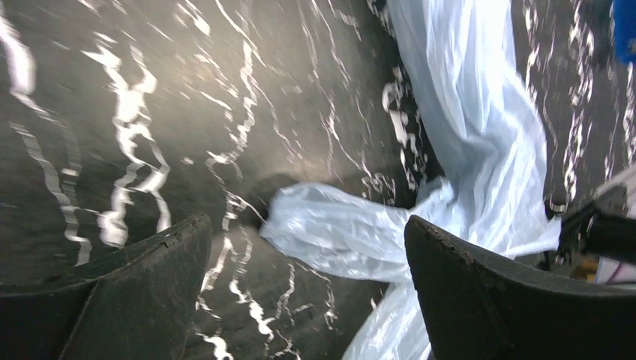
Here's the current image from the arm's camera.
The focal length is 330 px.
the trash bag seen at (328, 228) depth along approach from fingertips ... 3 centimeters.
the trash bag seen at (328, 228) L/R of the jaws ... Right.
